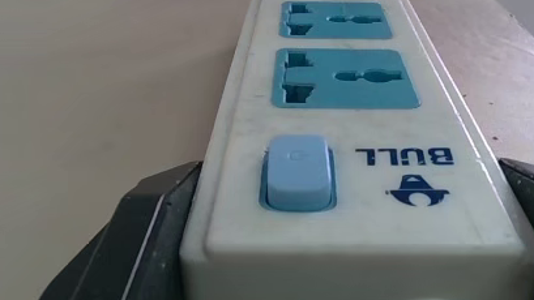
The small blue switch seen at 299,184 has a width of 1 centimeter.
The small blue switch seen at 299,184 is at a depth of 9 centimeters.
